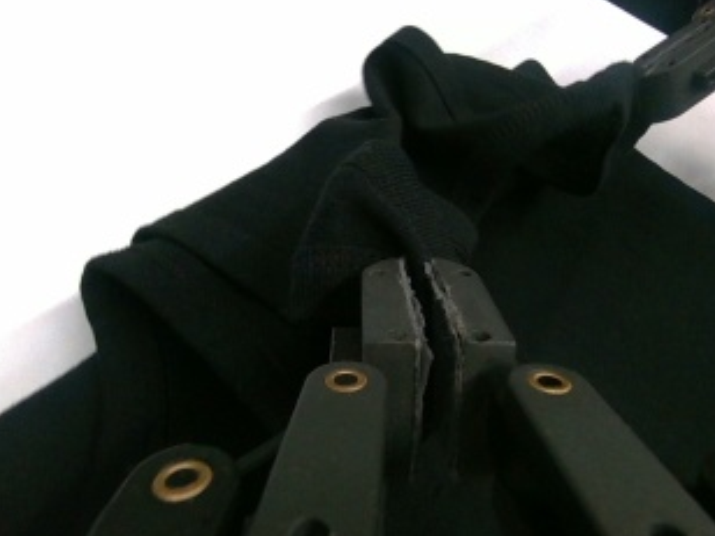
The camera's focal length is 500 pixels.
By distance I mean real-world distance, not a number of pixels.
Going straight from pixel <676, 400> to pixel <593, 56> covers 12 in.
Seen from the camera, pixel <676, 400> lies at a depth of 8 in.
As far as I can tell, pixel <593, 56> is 16 in from the camera.
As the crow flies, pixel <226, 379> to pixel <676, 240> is 10 in.
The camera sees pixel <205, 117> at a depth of 9 in.
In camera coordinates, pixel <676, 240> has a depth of 11 in.
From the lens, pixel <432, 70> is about 8 in away.
